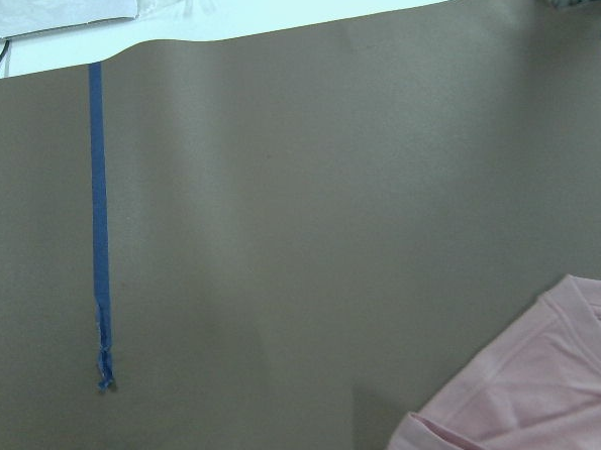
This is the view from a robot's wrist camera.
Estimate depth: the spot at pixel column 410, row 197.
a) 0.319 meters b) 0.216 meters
a

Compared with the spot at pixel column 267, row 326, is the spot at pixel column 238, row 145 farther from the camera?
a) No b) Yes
b

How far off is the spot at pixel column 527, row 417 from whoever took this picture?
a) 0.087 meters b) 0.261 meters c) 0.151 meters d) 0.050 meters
b

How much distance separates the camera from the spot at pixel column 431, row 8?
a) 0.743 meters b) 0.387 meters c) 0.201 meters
b

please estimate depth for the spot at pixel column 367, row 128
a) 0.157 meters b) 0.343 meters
b

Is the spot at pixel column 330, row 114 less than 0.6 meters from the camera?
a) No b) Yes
b

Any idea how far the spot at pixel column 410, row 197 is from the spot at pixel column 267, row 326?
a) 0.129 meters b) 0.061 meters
a

